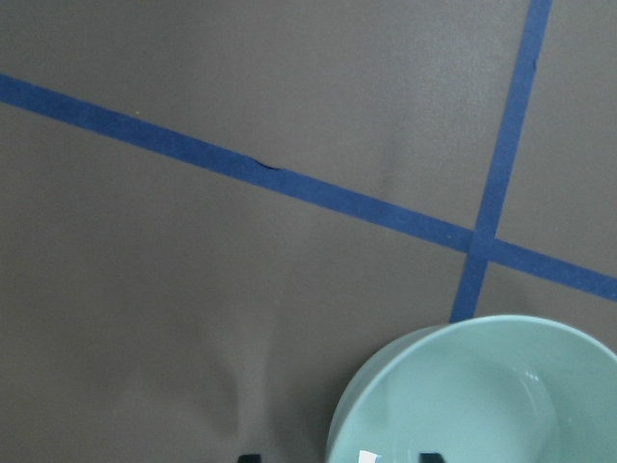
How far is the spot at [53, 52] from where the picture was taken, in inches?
Its depth is about 6.7 inches.
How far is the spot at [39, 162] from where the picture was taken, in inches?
Its depth is about 6.7 inches.
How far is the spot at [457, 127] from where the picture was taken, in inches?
Its depth is about 7.6 inches.
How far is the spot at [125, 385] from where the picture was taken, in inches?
Its depth is about 6.8 inches.
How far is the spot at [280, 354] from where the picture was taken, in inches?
Its depth is about 7.1 inches.
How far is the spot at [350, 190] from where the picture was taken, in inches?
Its depth is about 7.3 inches.
